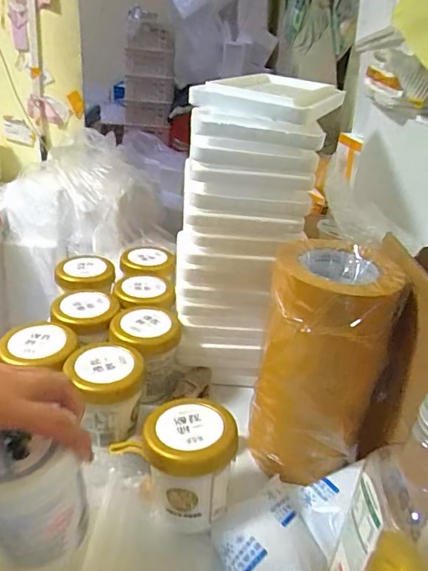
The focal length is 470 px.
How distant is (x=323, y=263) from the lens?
512 mm

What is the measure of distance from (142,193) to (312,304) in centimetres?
115.0

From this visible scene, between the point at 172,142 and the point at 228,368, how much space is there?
2.41 metres

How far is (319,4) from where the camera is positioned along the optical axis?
1.45 metres

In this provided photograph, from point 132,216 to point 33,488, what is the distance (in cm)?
120.1

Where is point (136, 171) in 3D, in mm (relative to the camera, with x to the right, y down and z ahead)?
(-242, -357, 1464)

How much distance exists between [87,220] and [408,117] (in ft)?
3.10

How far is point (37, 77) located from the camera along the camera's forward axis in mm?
1463

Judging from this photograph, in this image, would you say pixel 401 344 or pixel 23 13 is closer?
pixel 401 344

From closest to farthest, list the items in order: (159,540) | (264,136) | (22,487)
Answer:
(22,487) < (159,540) < (264,136)

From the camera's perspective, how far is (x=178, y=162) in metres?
2.65

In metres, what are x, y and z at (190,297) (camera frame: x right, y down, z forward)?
(-0.030, 0.016, 0.611)

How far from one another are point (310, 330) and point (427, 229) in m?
0.24

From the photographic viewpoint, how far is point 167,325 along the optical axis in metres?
0.61

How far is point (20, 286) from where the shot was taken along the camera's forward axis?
55.28 inches

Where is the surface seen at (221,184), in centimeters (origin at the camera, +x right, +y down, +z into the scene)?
(0.8, -11.6, 53.7)

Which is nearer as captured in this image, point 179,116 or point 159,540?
point 159,540

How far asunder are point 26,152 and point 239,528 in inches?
57.44

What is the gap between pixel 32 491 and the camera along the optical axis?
317 millimetres

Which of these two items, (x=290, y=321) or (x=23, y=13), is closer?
(x=290, y=321)

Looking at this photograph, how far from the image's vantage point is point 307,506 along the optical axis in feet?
1.58

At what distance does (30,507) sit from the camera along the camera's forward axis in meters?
0.32

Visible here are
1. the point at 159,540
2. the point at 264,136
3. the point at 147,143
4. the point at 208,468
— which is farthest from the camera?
the point at 147,143
